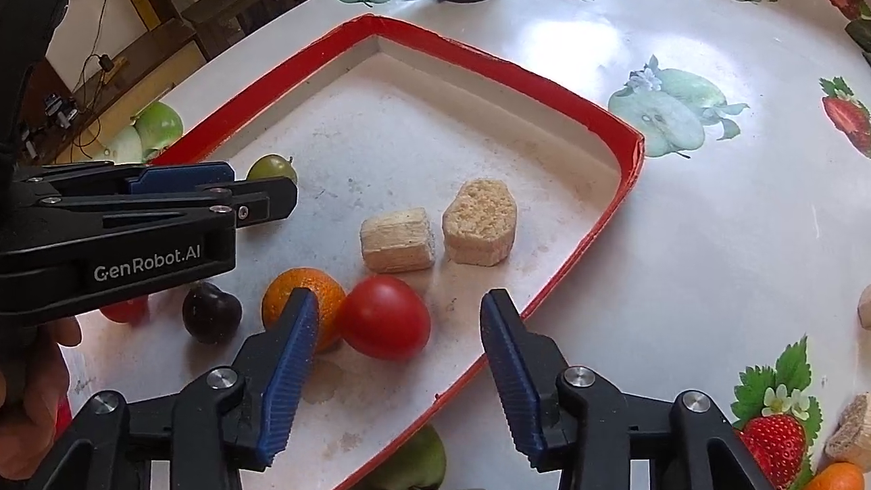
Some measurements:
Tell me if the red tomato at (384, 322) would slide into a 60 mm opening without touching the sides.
yes
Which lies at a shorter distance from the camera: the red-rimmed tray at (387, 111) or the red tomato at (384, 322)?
the red tomato
